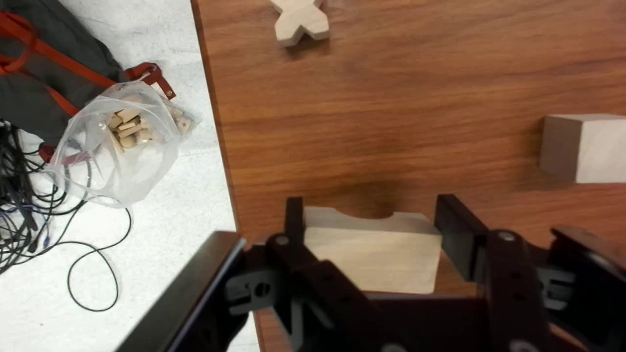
- measured depth of the block @ (x=376, y=253): 14.6 centimeters
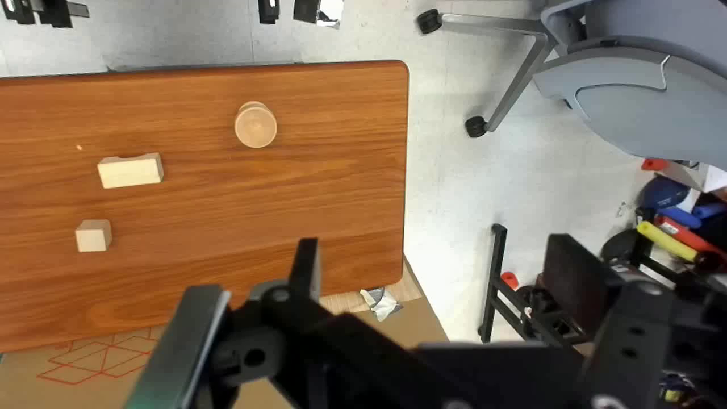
- measured depth of the chair @ (x=619, y=102): 87.7 centimeters
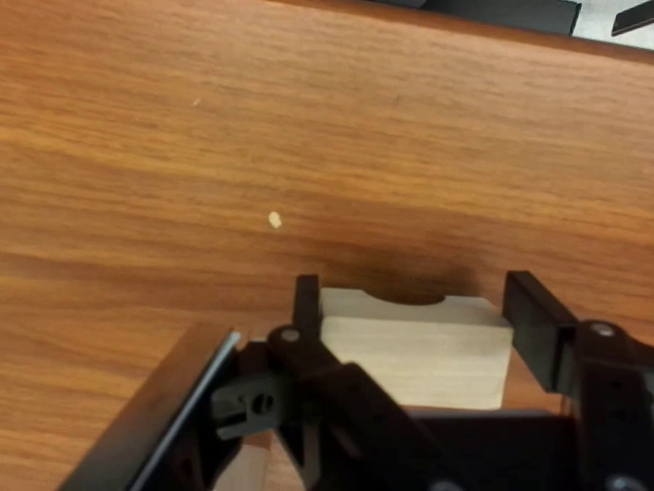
- measured depth of the table @ (x=102, y=137): 16.8 centimeters
